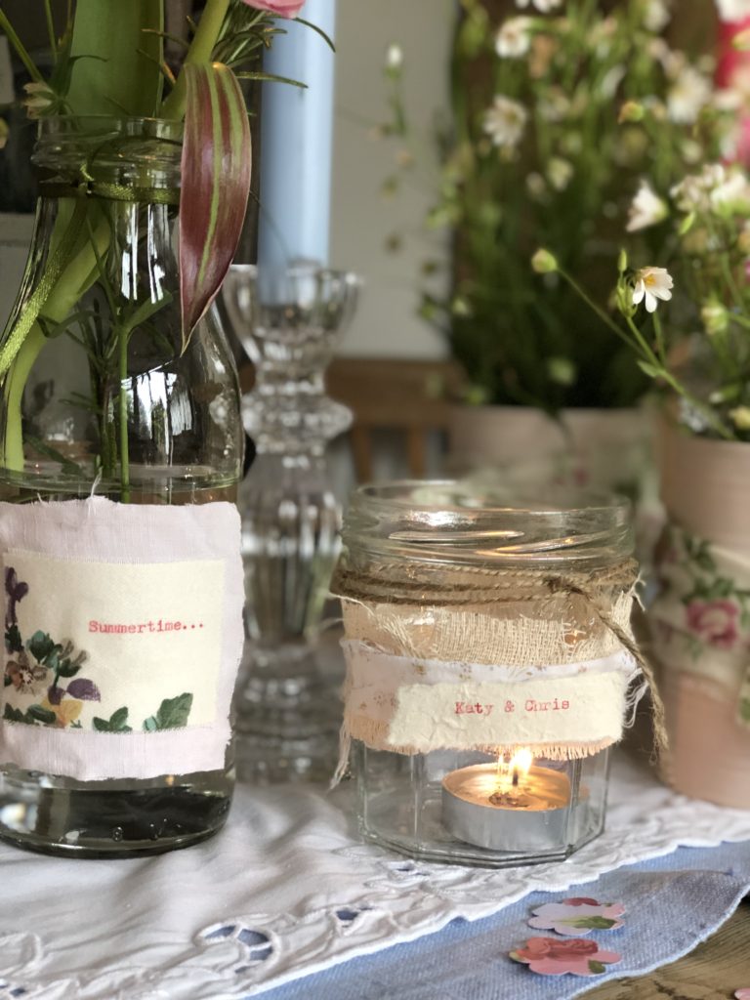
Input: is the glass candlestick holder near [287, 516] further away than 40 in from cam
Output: No.
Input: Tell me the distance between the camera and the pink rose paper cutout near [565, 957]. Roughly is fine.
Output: Approx. 19 in.
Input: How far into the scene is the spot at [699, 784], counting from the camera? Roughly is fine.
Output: Approx. 23 in.
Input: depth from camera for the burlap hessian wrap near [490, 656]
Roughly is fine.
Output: Approx. 20 in.
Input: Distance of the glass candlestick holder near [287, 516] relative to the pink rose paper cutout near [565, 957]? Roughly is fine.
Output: Approx. 9 in.
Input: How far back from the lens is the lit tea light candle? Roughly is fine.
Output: Approx. 21 in.
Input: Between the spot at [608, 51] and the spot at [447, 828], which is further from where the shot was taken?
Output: The spot at [608, 51].
